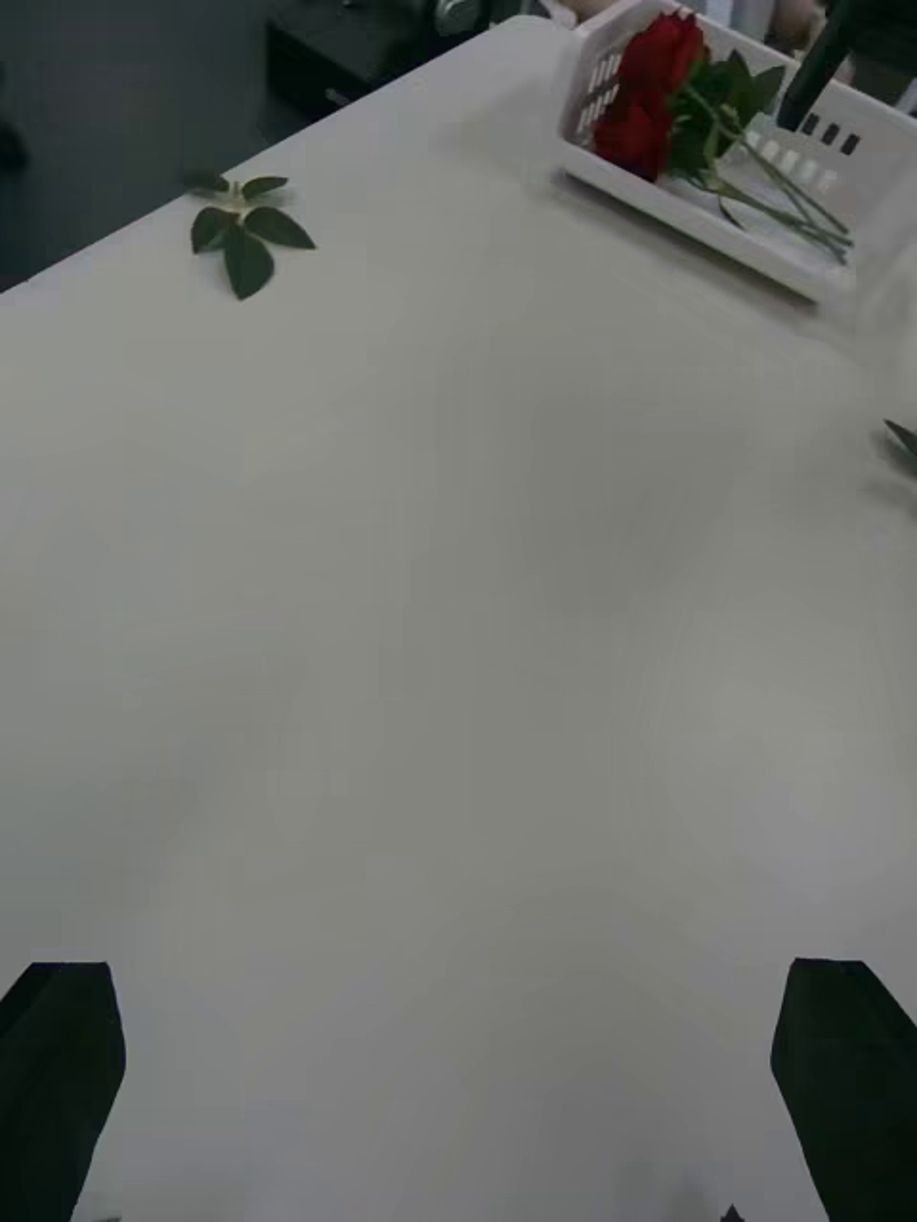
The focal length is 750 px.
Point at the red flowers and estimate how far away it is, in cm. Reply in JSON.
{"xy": [648, 86], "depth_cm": 73.5}
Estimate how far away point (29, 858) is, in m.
0.320
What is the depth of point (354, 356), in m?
0.546
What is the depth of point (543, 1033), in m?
0.331
